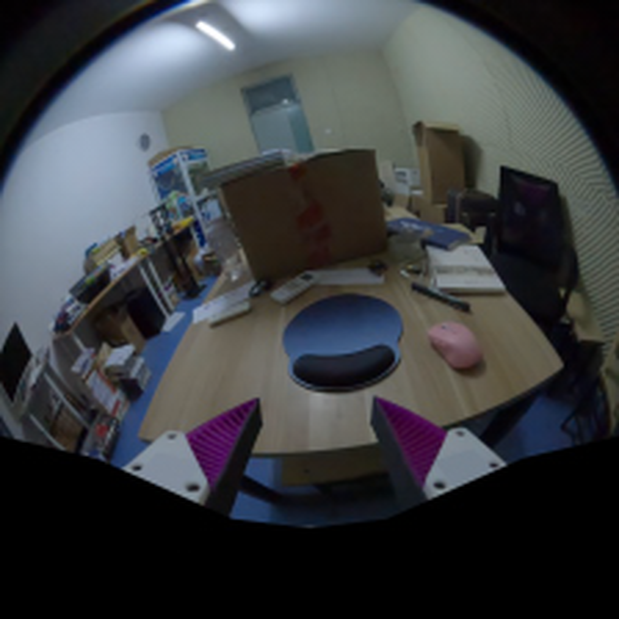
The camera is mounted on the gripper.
- Out of the large cardboard box located at column 305, row 211 and the surface at column 178, row 283, which one is the farther away?
= surface at column 178, row 283
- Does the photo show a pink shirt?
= Nope
- How far are the wooden table located at column 263, row 374 and the surface at column 150, row 404 from each other? I need it in millimetres. A rough figure will do. Number only.
= 268
- What depth would a depth sensor at the camera report for the surface at column 402, row 255? I need it in millimetres. A rough figure will do. Number only.
= 617
